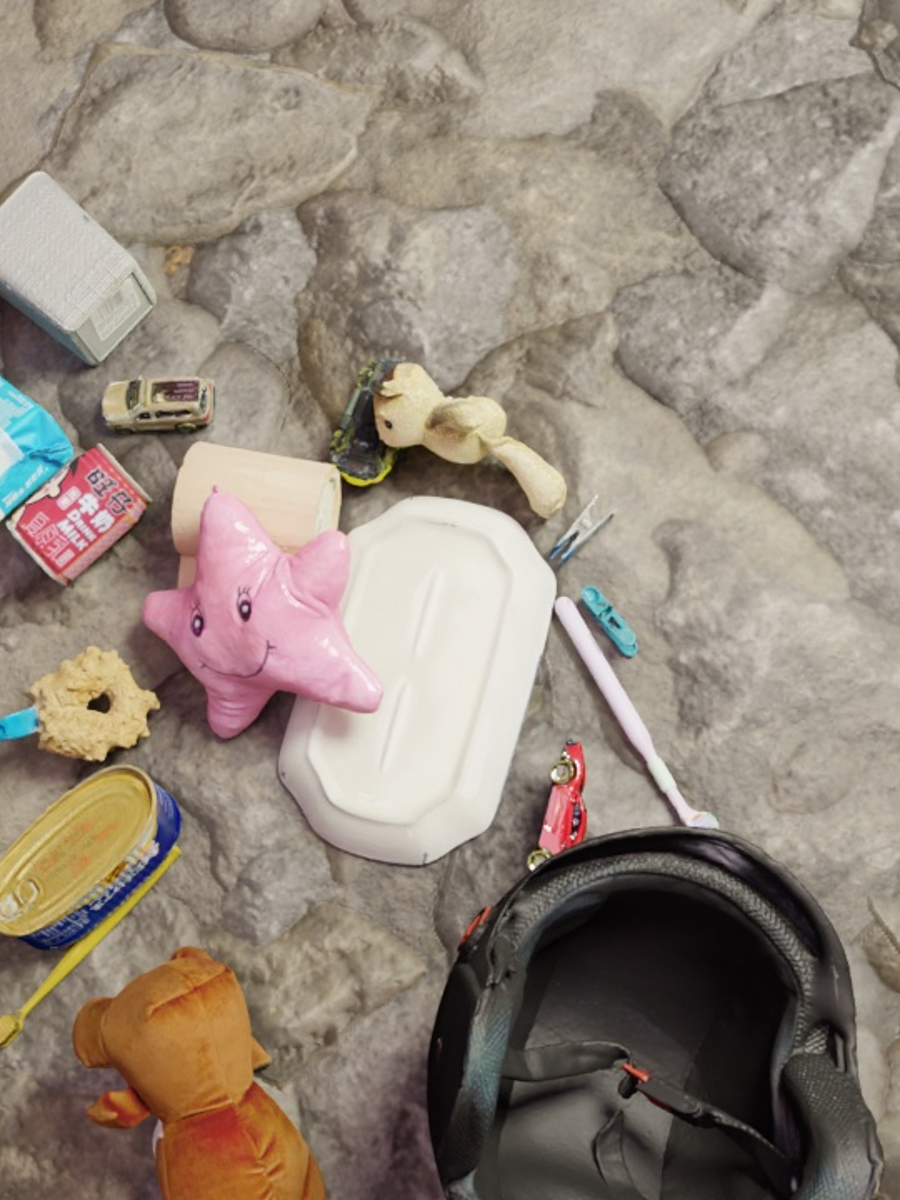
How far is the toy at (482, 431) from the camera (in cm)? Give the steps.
Opposite edges: (375, 394), (567, 485)
Real span across the view ~ 15.0 cm
Apparent span = sqrt((567 - 375)**2 + (485 - 394)**2) = 212 px
Focal length ~ 1530 px
Depth = focal length * real span / apparent span = 1530 * 15.0 / 212 = 108.3 cm
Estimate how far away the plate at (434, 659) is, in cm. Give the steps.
Opposite edges: (474, 503), (367, 859)
Real span across the view ~ 25.9 cm
Apparent span = sqrt((474 - 367)**2 + (859 - 503)**2) = 372 px
Depth = focal length * real span / apparent span = 1530 * 25.9 / 372 = 106.5 cm
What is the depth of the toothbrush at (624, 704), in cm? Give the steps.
Opposite edges: (554, 600), (703, 828)
Real span across the view ~ 18.3 cm
Apparent span = sqrt((703 - 554)**2 + (828 - 600)**2) = 272 px
Depth = focal length * real span / apparent span = 1530 * 18.3 / 272 = 102.9 cm
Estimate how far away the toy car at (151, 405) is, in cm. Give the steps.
Opposite edges: (101, 406), (214, 404)
Real span across the view ~ 8.7 cm
Apparent span = sqrt((214 - 101)**2 + (406 - 404)**2) = 113 px
Depth = focal length * real span / apparent span = 1530 * 8.7 / 113 = 117.8 cm
